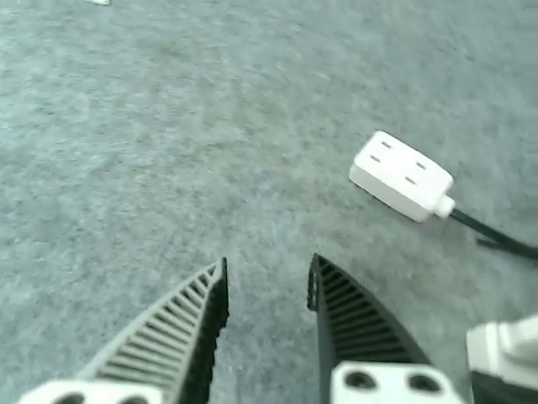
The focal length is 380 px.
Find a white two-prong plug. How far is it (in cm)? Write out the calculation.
Position in the image: (392, 172)
Opposite edges: (361, 150), (451, 210)
Size in the image = √((451 − 361)² + (210 − 150)²) = 108 px
True size ≈ 5.8 cm
Depth = focal length × true size ÷ size in the image = 380 × 5.8 ÷ 108 = 20.4 cm
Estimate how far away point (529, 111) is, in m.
0.271
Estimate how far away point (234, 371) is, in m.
0.170
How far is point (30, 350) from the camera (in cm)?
16.5
